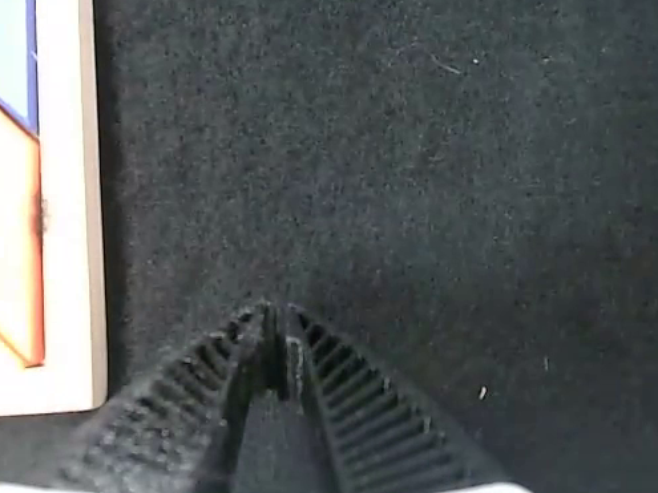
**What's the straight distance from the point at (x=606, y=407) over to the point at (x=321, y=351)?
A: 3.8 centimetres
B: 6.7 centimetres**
B

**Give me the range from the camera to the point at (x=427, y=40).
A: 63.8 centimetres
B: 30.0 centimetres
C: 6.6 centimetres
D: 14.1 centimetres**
D

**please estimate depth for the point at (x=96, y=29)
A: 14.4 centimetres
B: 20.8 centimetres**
A

